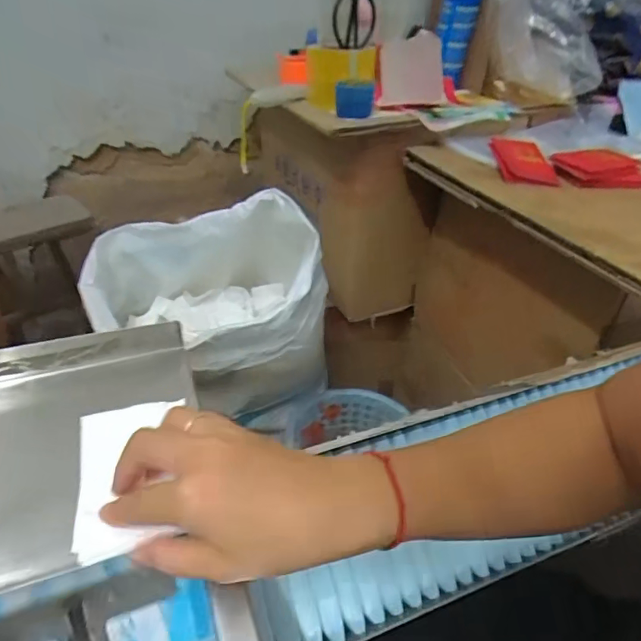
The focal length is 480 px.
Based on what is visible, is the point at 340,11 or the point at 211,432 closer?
the point at 211,432

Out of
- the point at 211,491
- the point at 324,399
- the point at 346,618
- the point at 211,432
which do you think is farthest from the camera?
the point at 324,399

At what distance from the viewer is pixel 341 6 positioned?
27.15 inches

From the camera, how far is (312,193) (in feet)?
3.263

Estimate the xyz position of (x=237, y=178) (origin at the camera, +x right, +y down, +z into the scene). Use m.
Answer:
(-0.269, -0.461, 1.555)

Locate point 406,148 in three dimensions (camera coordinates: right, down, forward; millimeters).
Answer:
(146, -295, 826)

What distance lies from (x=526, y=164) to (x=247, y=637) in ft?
2.335

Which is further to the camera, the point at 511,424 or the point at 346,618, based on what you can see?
the point at 346,618

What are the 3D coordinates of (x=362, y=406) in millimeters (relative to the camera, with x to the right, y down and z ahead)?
(92, 188, 1061)

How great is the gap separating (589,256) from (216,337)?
471 millimetres

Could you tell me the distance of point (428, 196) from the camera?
903mm

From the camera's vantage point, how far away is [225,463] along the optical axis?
244mm

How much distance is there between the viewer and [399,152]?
0.829 metres

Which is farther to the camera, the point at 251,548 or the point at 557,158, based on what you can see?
the point at 557,158

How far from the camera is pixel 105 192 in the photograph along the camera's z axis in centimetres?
145.1

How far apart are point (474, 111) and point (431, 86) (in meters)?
0.139

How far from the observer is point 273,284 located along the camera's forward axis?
1.016 m

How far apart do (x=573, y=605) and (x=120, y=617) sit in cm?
38.6

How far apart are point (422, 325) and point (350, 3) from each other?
593 millimetres

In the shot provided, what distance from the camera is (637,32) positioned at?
3.010 ft

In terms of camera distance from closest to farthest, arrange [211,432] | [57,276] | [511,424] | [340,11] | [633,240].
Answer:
[211,432], [511,424], [633,240], [340,11], [57,276]

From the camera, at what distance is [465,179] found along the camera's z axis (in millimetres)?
724

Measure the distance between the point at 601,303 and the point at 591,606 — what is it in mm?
357
